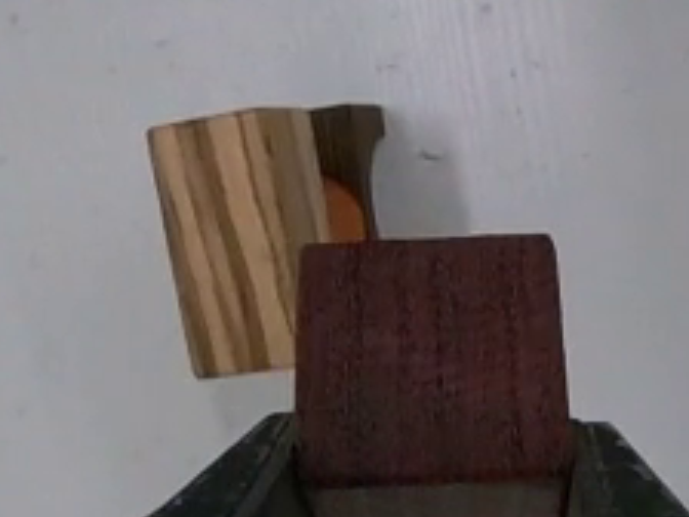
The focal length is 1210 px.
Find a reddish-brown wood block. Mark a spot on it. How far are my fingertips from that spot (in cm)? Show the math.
Where the fingertips would meet: at (435, 447), depth ≈ 14.9 cm
Reddish-brown wood block: at (435, 386), depth ≈ 12.9 cm
Forward = object depth − fingertip depth = 12.9 − 14.9 = -2.0 cm
Right of the fingertips ≈ 0.1 cm
Down from the fingertips ≈ -0.9 cm
Straight-line distance = √(forward² + right² + down²) = √((-2.0)² + 0.1² + (-0.9)²) = 2.2 cm
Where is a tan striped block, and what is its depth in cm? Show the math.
Position in the image: (235, 241)
Edge pixels: (226, 116), (276, 367)
Size in pixels = √((276 − 226)² + (367 − 116)²) = 256 px
Actual size ≈ 5.7 cm
Distance = focal length × actual size / size in pixels = 1210 × 5.7 / 256 = 26.9 cm
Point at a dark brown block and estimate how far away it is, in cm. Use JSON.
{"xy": [355, 133], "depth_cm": 32.5}
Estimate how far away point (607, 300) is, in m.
0.344
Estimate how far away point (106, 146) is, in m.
0.372
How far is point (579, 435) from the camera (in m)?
0.135
